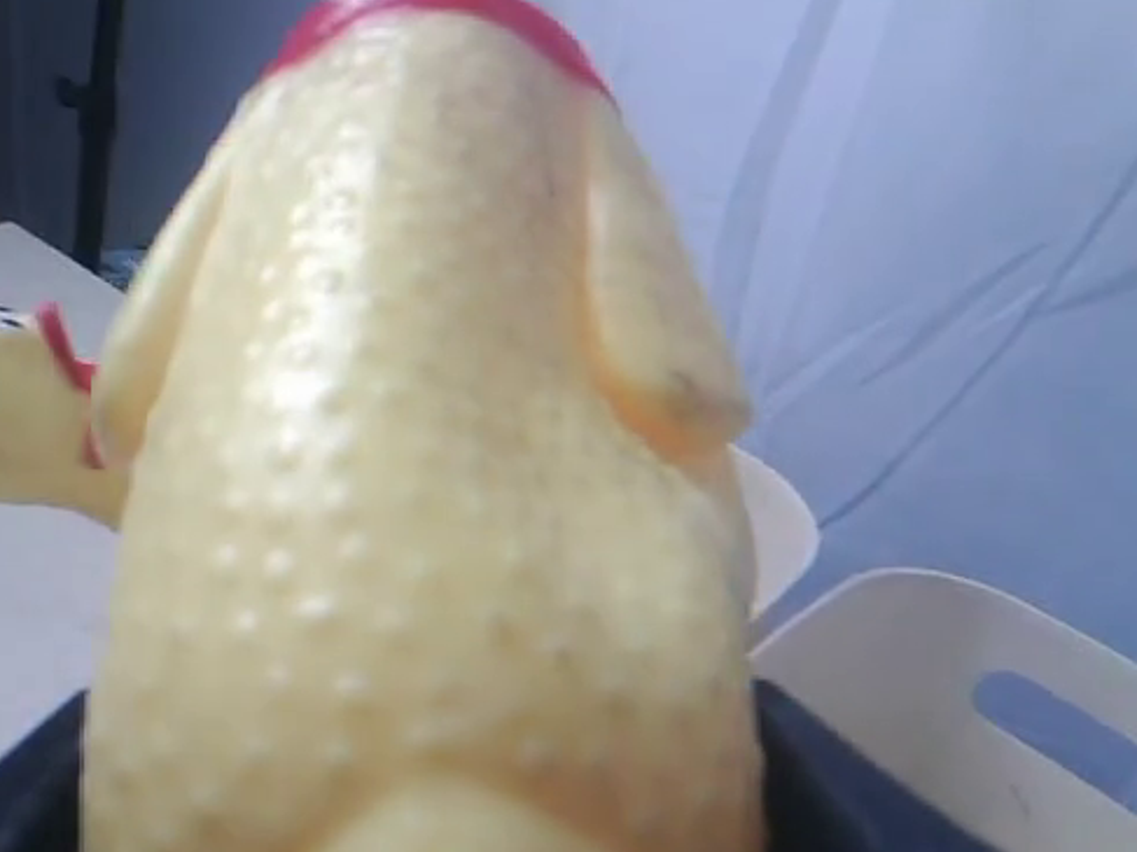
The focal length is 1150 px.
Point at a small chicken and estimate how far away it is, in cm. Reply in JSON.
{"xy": [419, 787], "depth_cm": 7.9}
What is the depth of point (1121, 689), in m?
0.411
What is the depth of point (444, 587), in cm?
8.3
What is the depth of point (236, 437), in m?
0.090
